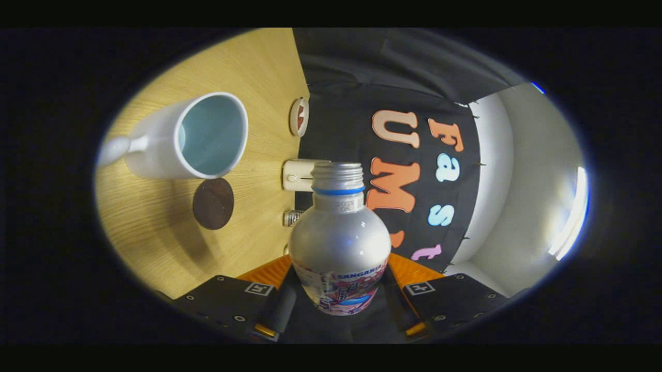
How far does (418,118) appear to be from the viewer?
2.717ft

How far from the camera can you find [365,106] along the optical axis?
0.843 m

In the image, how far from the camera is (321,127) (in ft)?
2.831

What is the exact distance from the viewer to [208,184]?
0.657 feet

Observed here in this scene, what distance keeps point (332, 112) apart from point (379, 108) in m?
0.278

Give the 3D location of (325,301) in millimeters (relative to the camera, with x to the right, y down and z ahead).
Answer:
(-9, 104, 102)

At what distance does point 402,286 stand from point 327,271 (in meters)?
0.047

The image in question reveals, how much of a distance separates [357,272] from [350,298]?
3.9 cm

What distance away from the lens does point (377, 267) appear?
93mm

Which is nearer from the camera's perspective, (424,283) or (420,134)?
(424,283)

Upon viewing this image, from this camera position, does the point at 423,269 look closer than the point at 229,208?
Yes

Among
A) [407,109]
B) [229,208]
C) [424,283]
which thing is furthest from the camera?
[407,109]

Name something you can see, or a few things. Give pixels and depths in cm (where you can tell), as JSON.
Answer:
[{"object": "dark round coaster", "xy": [213, 203]}, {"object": "bottle", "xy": [339, 243], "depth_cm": 8.7}, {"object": "white cup", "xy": [189, 137]}, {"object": "wooden desk", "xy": [155, 243]}, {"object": "small white box", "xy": [296, 175], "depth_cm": 63.7}]

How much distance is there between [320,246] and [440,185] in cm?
99.7

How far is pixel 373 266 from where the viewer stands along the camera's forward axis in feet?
0.294

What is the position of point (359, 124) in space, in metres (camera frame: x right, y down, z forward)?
(0.132, -0.407, 0.853)

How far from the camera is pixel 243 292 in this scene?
6.1 cm

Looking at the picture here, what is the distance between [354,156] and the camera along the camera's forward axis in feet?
2.843
